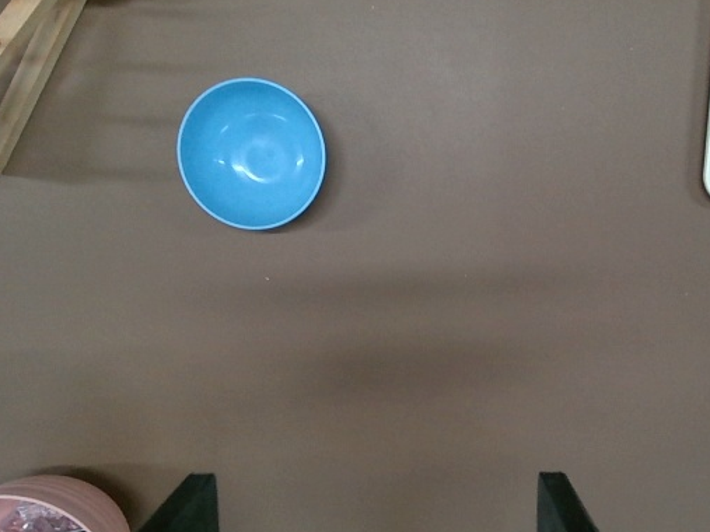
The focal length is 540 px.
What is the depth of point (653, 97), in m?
0.528
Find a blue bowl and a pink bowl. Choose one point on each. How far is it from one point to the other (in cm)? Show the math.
Blue bowl: pixel (251, 146), depth: about 52.1 cm
Pink bowl: pixel (67, 496), depth: about 53.7 cm
Gap in the image plane: about 39.3 cm
Depth gap = 53.7 - 52.1 = 1.6 cm
Straight-line distance = sqrt(gap in the image plane^2 + depth gap^2) = sqrt(39.3^2 + 1.6^2) = 39.3 cm
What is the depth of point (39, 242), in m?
0.552
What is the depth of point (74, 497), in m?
0.540
